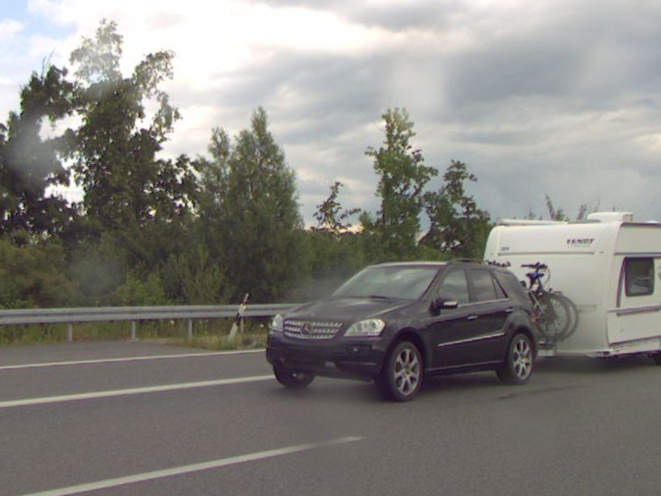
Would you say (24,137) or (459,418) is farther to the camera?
(24,137)

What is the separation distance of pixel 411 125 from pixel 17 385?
130 feet

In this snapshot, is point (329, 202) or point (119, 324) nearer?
point (119, 324)

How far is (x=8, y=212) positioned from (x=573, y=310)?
2045 cm

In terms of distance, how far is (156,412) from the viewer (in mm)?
9448

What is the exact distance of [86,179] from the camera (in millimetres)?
35231

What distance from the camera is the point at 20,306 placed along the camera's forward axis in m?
21.9

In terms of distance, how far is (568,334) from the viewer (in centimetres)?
1560

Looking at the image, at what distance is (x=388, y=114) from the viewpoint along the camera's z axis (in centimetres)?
4898

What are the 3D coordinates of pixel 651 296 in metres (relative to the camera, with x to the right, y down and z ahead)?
(5.33, 0.80, 16.91)

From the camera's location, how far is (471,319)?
12625 mm

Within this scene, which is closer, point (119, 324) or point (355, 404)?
point (355, 404)

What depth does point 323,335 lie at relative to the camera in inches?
460

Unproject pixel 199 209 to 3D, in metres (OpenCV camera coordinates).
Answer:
(-4.16, -1.18, 28.58)

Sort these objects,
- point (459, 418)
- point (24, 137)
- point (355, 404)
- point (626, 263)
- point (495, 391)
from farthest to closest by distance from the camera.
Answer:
point (24, 137)
point (626, 263)
point (495, 391)
point (355, 404)
point (459, 418)

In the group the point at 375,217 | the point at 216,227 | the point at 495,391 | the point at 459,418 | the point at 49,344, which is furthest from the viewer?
the point at 375,217

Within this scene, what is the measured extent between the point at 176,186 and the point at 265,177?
28.8 feet

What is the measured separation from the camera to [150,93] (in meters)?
36.2

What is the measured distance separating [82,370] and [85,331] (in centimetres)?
868

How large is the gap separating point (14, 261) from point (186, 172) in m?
16.6

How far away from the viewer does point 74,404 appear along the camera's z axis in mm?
9817

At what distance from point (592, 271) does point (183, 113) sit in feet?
79.4

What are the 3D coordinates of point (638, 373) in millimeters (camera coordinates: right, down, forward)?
(4773, 1933, 15682)
